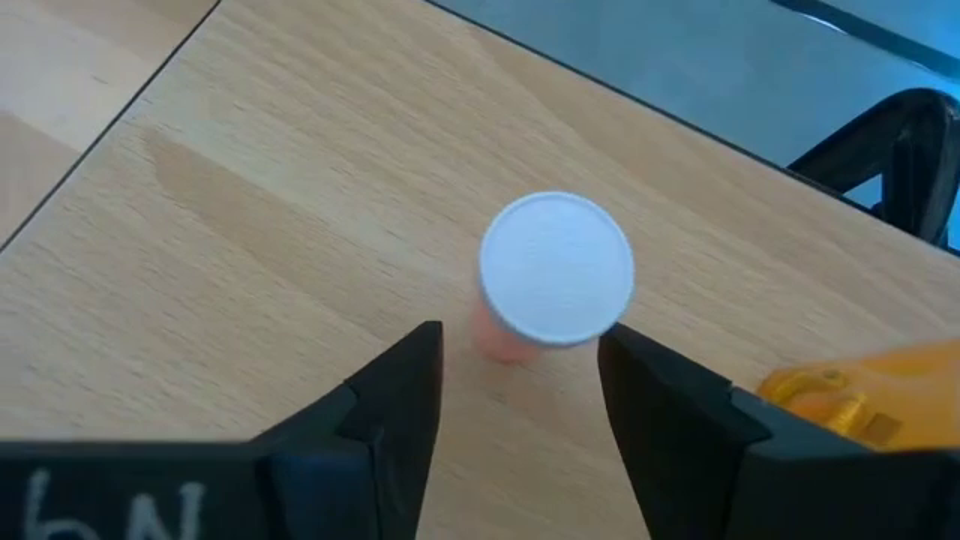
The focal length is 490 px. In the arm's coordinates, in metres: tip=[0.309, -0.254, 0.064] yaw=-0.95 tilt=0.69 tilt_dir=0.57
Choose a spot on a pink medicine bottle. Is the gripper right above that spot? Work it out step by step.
Pink medicine bottle: pixel (554, 273)
Going straight down, the gripper lands at: (527, 351)
Gap right in the image: about 0.001 m
Gap up in the image: about 0.008 m
Image right, in the arm's axes = (cos(yaw), sin(yaw)) = (cos(-0.95), sin(-0.95)) = (0.582, -0.813)
Image up, in the arm's axes = (-sin(yaw), cos(yaw)) = (0.813, 0.582)
Move = gap right * image right + gap up * image up = 0.001 * (0.582, -0.813) + 0.008 * (0.813, 0.582) = (0.007, 0.004) m
Target = tip + move = (0.309, -0.254) + (0.007, 0.004) = (0.316, -0.250) m
Distance to move = sqrt(0.007^2 + 0.004^2) = 0.008 m
Lined up (within 0.02 m)? 0.008 < 0.02, so yes
